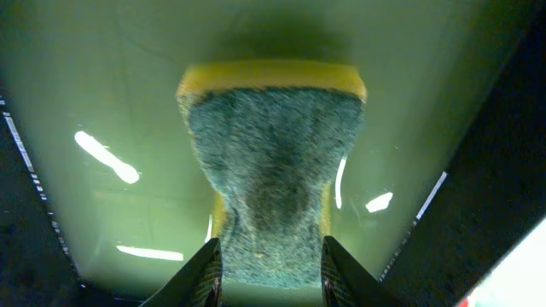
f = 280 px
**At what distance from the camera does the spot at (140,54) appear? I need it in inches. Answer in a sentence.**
The distance between the lens and the spot at (140,54) is 3.7 in.

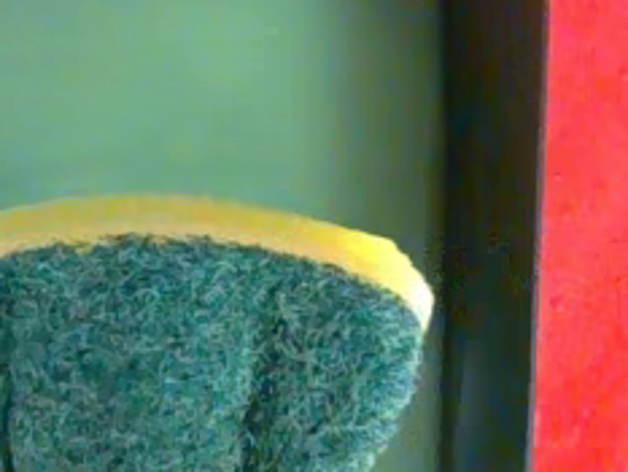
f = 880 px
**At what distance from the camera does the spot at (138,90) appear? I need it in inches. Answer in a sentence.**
The distance between the lens and the spot at (138,90) is 7.3 in.

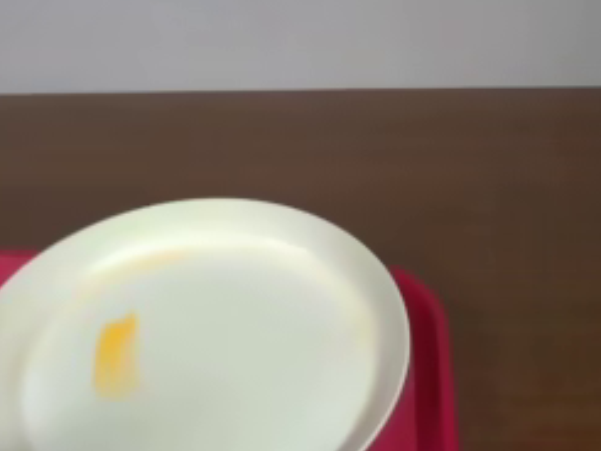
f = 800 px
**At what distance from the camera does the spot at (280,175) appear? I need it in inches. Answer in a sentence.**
The distance between the lens and the spot at (280,175) is 20.1 in.

